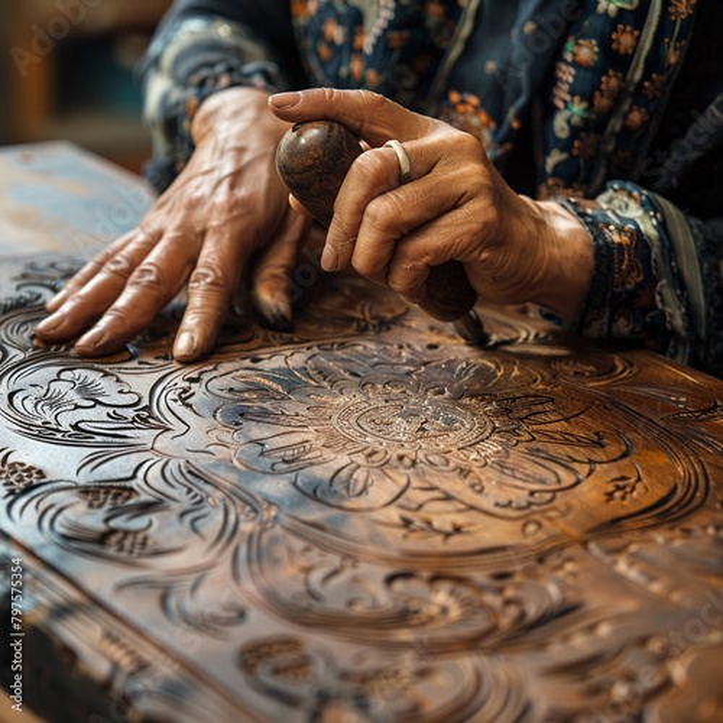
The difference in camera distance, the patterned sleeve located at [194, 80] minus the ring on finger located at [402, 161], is 241 mm.
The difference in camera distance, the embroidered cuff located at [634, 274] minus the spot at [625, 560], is 172 mm.
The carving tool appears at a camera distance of 733 mm.
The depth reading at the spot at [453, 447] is 701 mm.
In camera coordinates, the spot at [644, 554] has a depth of 638 mm.
